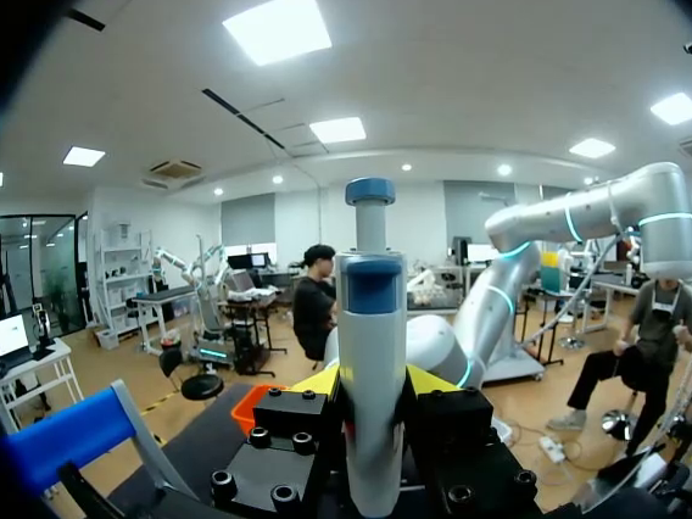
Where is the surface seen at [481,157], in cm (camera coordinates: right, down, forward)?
(210.5, -164.9, 347.2)

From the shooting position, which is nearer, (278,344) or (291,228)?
(278,344)

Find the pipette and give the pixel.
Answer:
(370,369)

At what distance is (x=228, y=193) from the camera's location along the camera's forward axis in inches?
197.16

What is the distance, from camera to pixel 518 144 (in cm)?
287.3

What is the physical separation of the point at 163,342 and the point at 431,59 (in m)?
3.76

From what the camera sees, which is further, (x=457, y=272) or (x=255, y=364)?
(x=457, y=272)

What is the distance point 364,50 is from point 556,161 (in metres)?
3.65

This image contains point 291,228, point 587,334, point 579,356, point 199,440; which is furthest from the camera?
point 291,228

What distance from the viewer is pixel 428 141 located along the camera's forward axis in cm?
329.8

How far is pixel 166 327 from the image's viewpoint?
373.5 centimetres

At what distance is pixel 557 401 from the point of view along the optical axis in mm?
1234

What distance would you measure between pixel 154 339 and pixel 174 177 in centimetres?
263.4

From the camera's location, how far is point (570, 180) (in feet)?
12.56

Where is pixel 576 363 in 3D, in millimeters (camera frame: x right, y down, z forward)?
(2263, 1022, 1637)

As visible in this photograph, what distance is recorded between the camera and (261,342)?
3.05 metres

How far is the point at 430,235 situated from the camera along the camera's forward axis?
5100 millimetres

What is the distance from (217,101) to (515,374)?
11.778 feet
